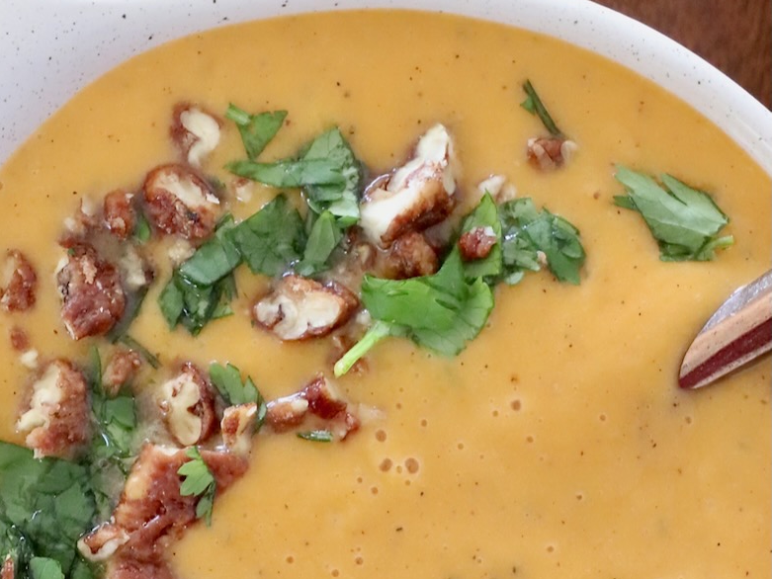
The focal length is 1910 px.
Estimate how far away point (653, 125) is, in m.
0.251
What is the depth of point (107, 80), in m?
0.251
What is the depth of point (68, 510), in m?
0.251
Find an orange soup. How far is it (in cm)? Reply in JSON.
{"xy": [388, 528], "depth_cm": 25.1}
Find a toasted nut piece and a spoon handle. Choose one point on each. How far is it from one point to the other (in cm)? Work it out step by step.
Toasted nut piece: pixel (157, 503), depth ≈ 24.8 cm
Spoon handle: pixel (730, 336), depth ≈ 24.3 cm
Difference across the image ≈ 7.6 cm
Depth difference = 24.8 − 24.3 = 0.5 cm
Total distance = √(difference across the image² + depth difference²) = √(7.6² + 0.5²) = 7.6 cm
